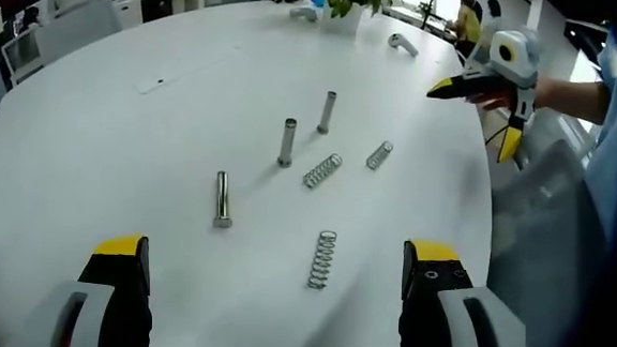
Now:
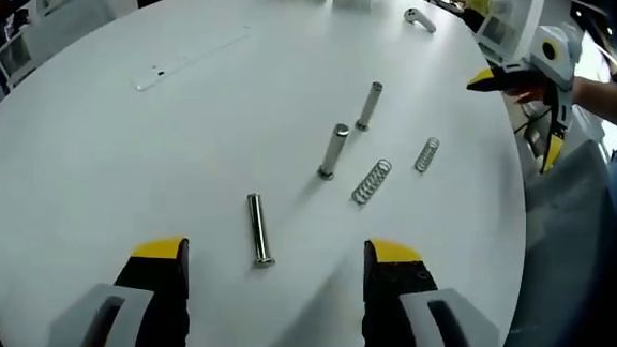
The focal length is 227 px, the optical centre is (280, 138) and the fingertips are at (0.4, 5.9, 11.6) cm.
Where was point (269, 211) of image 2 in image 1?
[233, 186]
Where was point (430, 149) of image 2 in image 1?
[383, 151]
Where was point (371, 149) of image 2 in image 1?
[327, 147]
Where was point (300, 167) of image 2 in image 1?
[263, 157]
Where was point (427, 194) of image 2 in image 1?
[378, 188]
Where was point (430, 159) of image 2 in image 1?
[382, 158]
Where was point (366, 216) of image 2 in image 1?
[315, 198]
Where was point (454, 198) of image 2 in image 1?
[405, 193]
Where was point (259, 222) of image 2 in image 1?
[224, 191]
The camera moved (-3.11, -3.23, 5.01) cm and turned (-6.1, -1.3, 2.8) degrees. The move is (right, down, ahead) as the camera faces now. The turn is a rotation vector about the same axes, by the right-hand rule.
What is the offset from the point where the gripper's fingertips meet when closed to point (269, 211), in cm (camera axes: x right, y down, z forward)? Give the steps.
Match in image 1: (233, 186)
Lens distortion: small
With the camera's turn undone = (233, 186) rotated by (6.1, 1.3, -2.8) degrees = (241, 163)
Disparity in y = 163 - 211 = -48 px
Pixels from centre = 163 - 138 = 25 px
Depth = (focal length * move down - pixels from centre * move ahead) / disparity = (227 * (-3.23) - 25 * 5.01) / (-48) = (-733.21 - 125.25) / (-48) = -858.46 / (-48) = 17.9 cm
Right of the camera ≈ -0.9 cm
Down from the camera ≈ 6.0 cm
Offset = (right, down, depth) - fingertips = (-0.9, 6.0, 17.9) - (0.4, 5.9, 11.6) = (-1.3, 0.1, 6.3) cm
Would closing now pinch that exact spot? no
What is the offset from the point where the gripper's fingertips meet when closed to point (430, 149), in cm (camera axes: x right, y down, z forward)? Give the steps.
Match in image 1: (383, 151)
Lens distortion: too large to triangulate
Depth ≈ 21.8 cm
Right of the camera ≈ 17.0 cm
Down from the camera ≈ 1.3 cm
Offset = (right, down, depth) - fingertips = (17.0, 1.3, 21.8) - (0.4, 5.9, 11.6) = (16.6, -4.6, 10.2) cm
Would closing now pinch that exact spot? no
